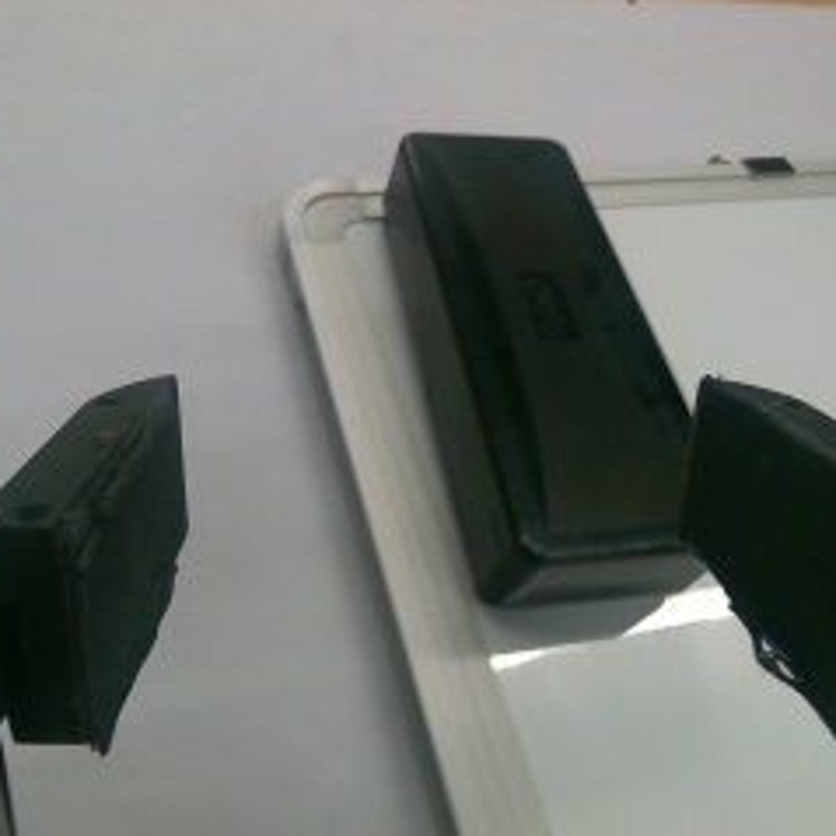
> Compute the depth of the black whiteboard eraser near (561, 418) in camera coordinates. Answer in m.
0.159 metres
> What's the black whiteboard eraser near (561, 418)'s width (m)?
0.054 metres
